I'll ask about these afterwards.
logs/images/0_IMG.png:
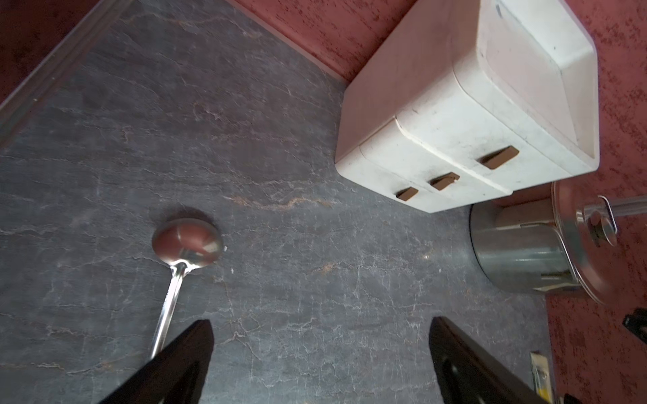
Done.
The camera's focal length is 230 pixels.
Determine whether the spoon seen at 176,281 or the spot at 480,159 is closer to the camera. The spoon seen at 176,281 is closer.
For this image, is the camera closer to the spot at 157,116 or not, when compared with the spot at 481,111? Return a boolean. false
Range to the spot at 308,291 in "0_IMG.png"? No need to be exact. The spot at 308,291 in "0_IMG.png" sits about 34 cm away.
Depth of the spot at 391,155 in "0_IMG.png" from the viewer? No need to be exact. I'd estimate 33 cm.
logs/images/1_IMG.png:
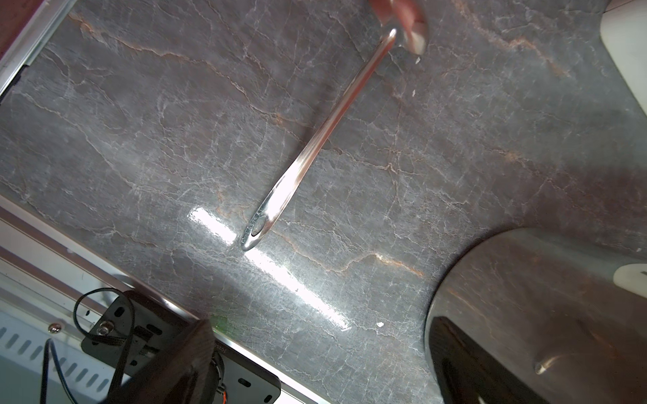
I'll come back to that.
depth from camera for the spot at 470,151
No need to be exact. Depth: 26 cm.
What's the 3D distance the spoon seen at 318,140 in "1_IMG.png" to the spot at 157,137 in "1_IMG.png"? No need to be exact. Around 15 cm, point to point.
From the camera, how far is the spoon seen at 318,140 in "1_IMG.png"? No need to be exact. Maybe 23 cm.
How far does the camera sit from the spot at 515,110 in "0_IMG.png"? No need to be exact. The depth is 23 cm.
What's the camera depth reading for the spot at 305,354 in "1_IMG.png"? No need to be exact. That's 27 cm.
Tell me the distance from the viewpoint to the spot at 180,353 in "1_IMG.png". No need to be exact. It's roughly 8 cm from the lens.
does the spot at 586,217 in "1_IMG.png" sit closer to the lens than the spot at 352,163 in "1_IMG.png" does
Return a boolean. false
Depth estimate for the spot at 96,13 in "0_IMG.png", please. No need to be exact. The spot at 96,13 in "0_IMG.png" sits about 31 cm away.
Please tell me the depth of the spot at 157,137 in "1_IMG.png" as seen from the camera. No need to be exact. Its depth is about 20 cm.
